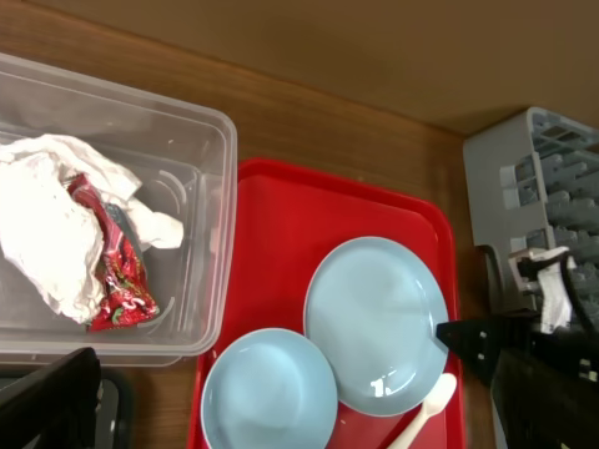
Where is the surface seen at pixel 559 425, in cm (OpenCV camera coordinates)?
(4.8, 3.7, 7.3)

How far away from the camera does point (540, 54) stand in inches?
16.88

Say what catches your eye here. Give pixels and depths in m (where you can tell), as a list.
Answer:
- clear plastic tub [207, 237]
- crumpled white napkin [26, 213]: 0.291 m

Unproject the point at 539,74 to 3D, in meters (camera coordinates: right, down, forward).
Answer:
(0.277, -0.174, 0.461)

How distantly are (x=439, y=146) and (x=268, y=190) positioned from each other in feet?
0.901

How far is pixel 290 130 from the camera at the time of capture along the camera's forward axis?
18.46 inches

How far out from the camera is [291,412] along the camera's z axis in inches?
14.81

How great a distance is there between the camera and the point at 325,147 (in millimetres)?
483

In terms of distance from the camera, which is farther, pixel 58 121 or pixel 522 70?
pixel 522 70

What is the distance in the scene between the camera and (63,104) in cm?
30.5

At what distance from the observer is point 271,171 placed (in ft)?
1.427

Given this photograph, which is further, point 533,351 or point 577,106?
point 577,106

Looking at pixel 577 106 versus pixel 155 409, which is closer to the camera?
pixel 155 409

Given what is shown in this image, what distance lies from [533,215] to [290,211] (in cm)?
29.0

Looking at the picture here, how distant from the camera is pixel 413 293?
475 millimetres

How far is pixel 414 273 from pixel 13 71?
16.66 inches

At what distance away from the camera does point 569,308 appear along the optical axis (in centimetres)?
33.2

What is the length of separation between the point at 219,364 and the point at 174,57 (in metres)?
0.318
